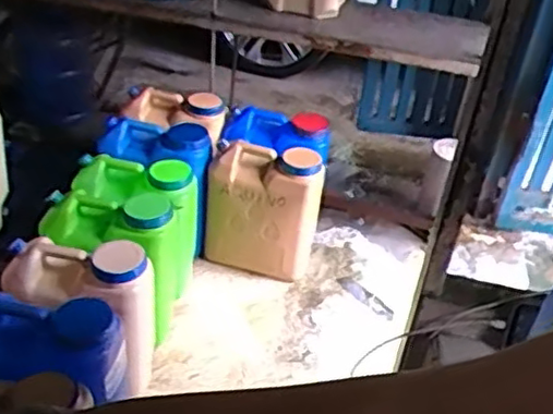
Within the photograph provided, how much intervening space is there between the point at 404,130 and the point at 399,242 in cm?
64.9

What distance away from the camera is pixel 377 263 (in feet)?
7.48

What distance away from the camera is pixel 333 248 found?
2.32 m

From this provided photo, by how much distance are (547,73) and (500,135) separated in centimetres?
28.0

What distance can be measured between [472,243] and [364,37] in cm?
85.0

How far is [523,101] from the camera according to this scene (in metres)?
2.29

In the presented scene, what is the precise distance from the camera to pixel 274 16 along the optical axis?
2135 mm

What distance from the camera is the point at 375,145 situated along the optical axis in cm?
292.7

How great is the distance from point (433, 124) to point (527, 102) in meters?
0.55

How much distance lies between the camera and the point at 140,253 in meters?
1.58

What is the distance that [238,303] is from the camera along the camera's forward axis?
215.8 centimetres

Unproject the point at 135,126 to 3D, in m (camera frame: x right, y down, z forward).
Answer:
(-0.422, -0.240, 2.127)

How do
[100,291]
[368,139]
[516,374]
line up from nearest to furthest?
[516,374], [100,291], [368,139]

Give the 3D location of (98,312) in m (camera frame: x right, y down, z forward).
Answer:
(-0.363, 0.215, 1.452)

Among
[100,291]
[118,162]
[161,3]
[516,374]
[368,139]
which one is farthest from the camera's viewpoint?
[368,139]

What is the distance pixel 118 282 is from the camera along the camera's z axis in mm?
1566

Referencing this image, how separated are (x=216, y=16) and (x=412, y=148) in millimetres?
1052

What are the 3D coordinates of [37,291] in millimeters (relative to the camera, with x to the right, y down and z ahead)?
(-544, 192, 1622)

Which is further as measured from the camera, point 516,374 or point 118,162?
point 118,162

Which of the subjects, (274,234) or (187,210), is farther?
(274,234)

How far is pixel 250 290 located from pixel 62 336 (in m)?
0.81

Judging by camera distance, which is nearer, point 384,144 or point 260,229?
point 260,229

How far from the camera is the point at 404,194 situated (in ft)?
8.75
